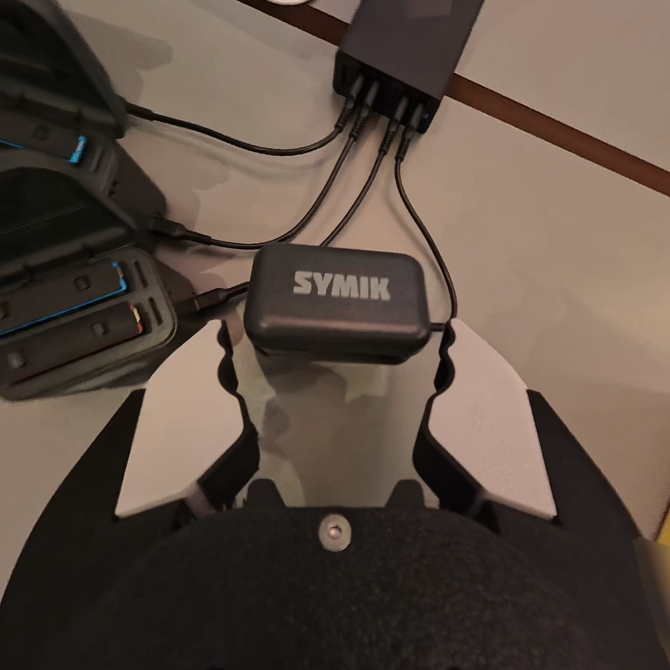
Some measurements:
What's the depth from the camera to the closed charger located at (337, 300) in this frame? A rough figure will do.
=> around 4 in
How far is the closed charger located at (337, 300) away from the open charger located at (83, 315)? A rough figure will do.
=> around 4 in
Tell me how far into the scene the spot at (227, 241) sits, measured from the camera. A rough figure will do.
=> around 7 in
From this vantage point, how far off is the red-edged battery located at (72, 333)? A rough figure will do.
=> around 4 in
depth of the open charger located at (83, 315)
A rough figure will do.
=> around 5 in
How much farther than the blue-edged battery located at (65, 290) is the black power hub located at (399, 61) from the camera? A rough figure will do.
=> around 2 in
